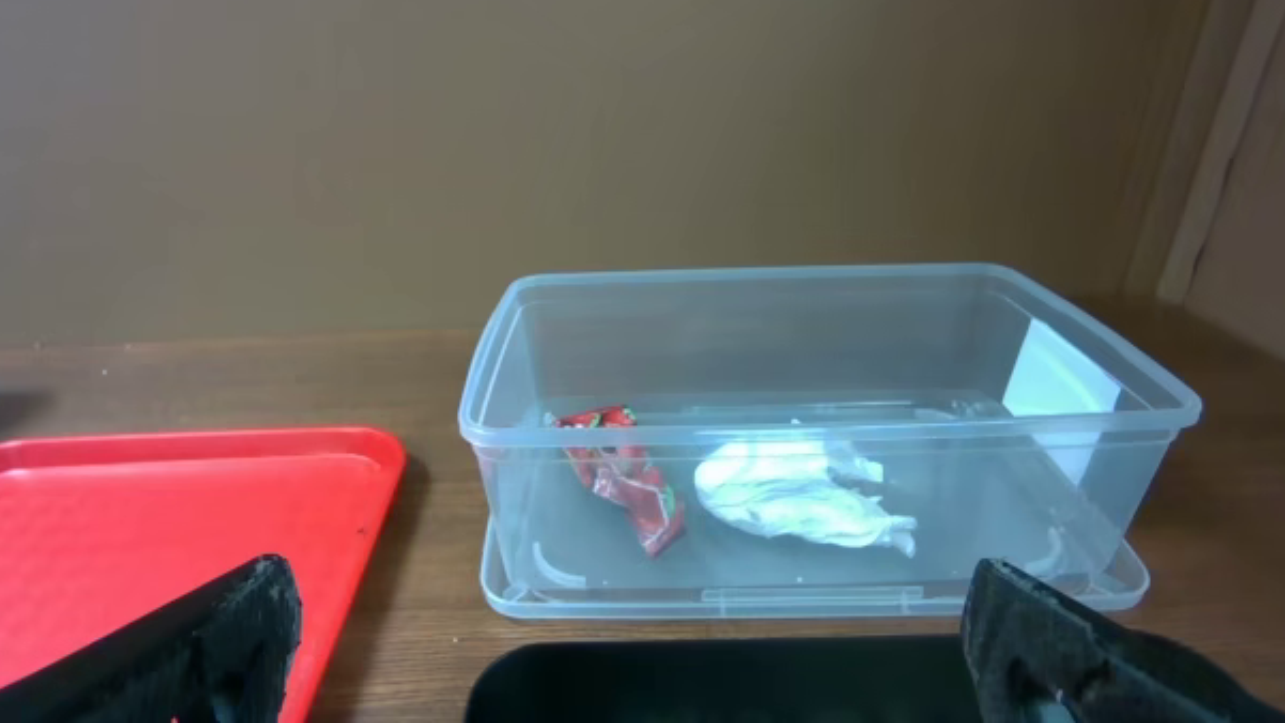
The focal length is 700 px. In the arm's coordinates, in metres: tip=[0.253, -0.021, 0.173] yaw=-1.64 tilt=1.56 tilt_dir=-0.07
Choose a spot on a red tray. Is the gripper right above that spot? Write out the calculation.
Red tray: pixel (103, 520)
Going straight down, the gripper lands: below the picture
Offset right in the picture ≈ -0.309 m
Offset up in the picture ≈ 0.240 m
Picture right, in the arm's axes = (cos(yaw), sin(yaw)) = (cos(-1.64), sin(-1.64)) = (-0.069, -0.998)
Picture up, in the arm's axes = (-sin(yaw), cos(yaw)) = (0.998, -0.069)
Move = offset right · picture right + offset up · picture up = -0.309 · (-0.069, -0.998) + 0.240 · (0.998, -0.069) = (0.261, 0.292) m
Target = tip + move = (0.253, -0.021) + (0.261, 0.292) = (0.514, 0.271) m
Length of the move = √(0.261² + 0.292²) = 0.392 m
Lined up (within 0.02 m)? 0.392 ≥ 0.02, so no
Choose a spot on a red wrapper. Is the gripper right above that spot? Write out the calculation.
Red wrapper: pixel (616, 473)
Going straight down, the gripper lands: below the picture
Offset right in the picture ≈ -0.009 m
Offset up in the picture ≈ 0.171 m
Picture right, in the arm's axes = (cos(yaw), sin(yaw)) = (cos(-1.64), sin(-1.64)) = (-0.069, -0.998)
Picture up, in the arm's axes = (-sin(yaw), cos(yaw)) = (0.998, -0.069)
Move = offset right · picture right + offset up · picture up = -0.009 · (-0.069, -0.998) + 0.171 · (0.998, -0.069) = (0.171, -0.003) m
Target = tip + move = (0.253, -0.021) + (0.171, -0.003) = (0.424, -0.024) m
Length of the move = √(0.171² + (-0.003)²) = 0.171 m
Lined up (within 0.02 m)? 0.171 ≥ 0.02, so no
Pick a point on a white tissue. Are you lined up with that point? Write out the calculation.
White tissue: pixel (777, 488)
Going straight down, the gripper lands: below the picture
Offset right in the picture ≈ 0.061 m
Offset up in the picture ≈ 0.178 m
Picture right, in the arm's axes = (cos(yaw), sin(yaw)) = (cos(-1.64), sin(-1.64)) = (-0.069, -0.998)
Picture up, in the arm's axes = (-sin(yaw), cos(yaw)) = (0.998, -0.069)
Move = offset right · picture right + offset up · picture up = 0.061 · (-0.069, -0.998) + 0.178 · (0.998, -0.069) = (0.173, -0.073) m
Target = tip + move = (0.253, -0.021) + (0.173, -0.073) = (0.426, -0.094) m
Length of the move = √(0.173² + (-0.073)²) = 0.188 m
Lined up (within 0.02 m)? 0.188 ≥ 0.02, so no
